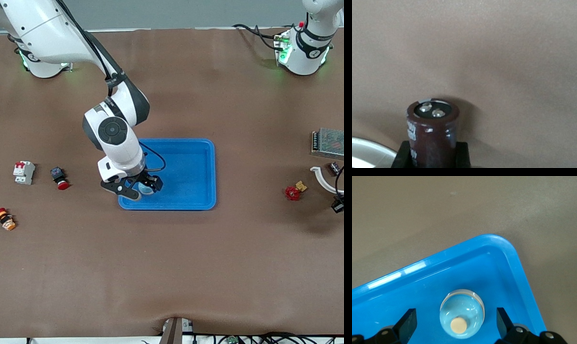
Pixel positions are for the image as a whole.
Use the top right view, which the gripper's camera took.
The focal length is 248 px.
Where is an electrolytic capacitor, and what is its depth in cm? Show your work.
Position in the image: (431, 155)
Edges: (411, 155), (455, 155)
Size in pixels = 455 − 411 = 44 px
Physical size ≈ 2.4 cm
Depth = focal length × physical size ÷ size in pixels = 248 × 2.4 ÷ 44 = 13.5 cm
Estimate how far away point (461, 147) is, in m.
0.150
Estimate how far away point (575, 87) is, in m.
0.145
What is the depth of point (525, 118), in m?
0.156
